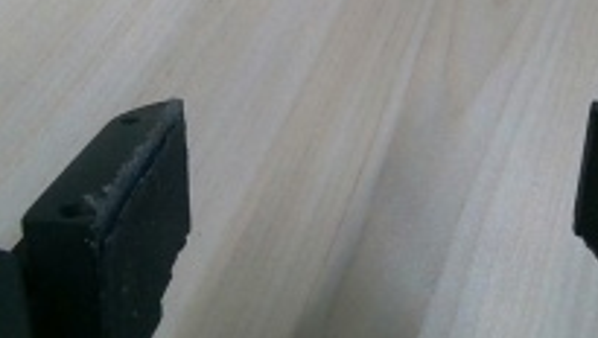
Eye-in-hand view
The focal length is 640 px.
> Camera-to-point (249,103) range?
14.9 centimeters.
> Compared with point (103,260), is point (348,310) farther from the camera? Answer yes or no.
Yes.
> Find the depth of point (576,120).
16.1 centimeters.
> Depth estimate for point (488,120), please.
15.7 centimeters.
> How far does the camera sit from point (328,36)?
15.9 centimeters.
> What is the true 3D distance from point (243,219) to point (488,120)?
6.6 centimeters.
> Checking: how far is point (243,219) from my camera right now?
13.9 centimeters.
> If I drew a straight line from point (103,260) to point (328,36), how long would it be?
10.6 centimeters.
